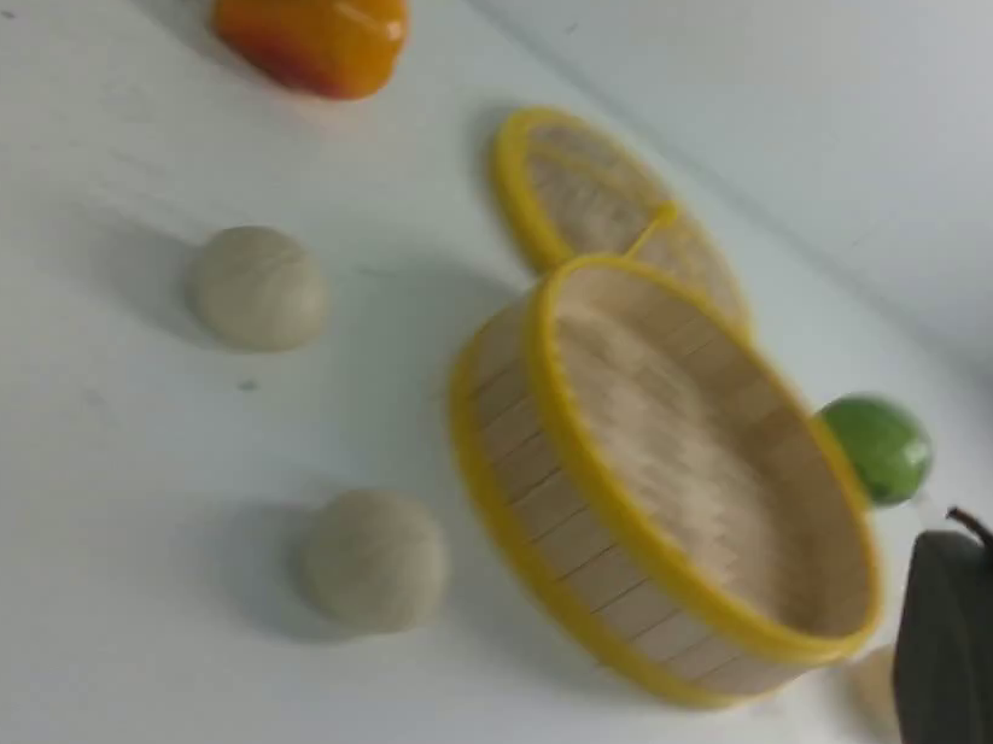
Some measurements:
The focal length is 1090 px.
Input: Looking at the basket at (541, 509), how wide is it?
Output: Roughly 8 inches.
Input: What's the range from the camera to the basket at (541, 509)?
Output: 17 inches, roughly.
